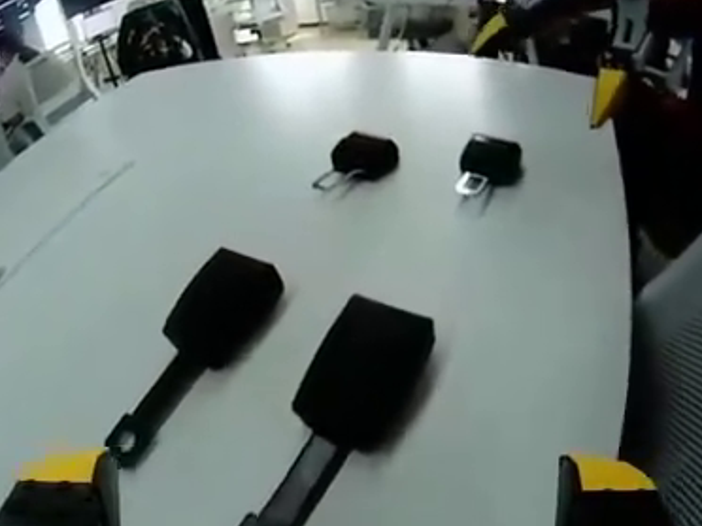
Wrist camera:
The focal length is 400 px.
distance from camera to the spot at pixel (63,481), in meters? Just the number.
0.064
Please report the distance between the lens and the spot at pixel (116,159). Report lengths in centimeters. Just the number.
48.3
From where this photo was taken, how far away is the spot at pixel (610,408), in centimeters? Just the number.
17.4
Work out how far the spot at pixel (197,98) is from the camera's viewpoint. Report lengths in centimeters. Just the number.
60.1
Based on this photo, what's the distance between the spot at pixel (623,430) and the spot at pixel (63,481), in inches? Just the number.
10.1
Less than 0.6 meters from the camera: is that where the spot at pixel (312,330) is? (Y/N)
Y
